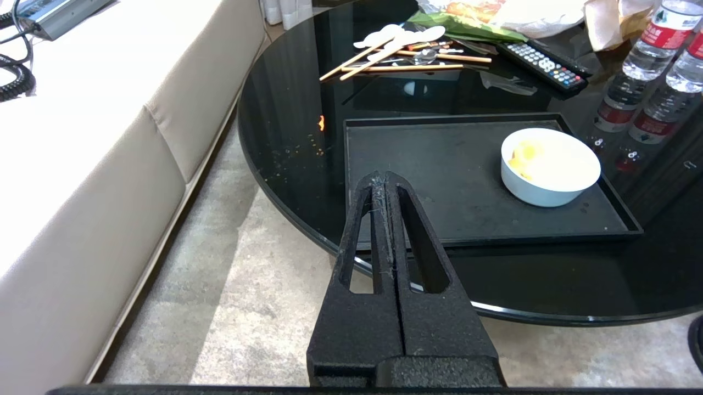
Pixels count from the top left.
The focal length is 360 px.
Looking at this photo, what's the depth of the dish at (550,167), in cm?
About 51.2 centimeters.

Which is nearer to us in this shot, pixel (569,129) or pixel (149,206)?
Pixel (569,129).

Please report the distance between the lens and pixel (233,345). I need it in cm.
About 82.0 centimeters.

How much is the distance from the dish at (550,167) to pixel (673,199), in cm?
About 16.7 centimeters.

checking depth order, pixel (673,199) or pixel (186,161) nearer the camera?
Pixel (673,199).

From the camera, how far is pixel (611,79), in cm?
About 68.8 centimeters.

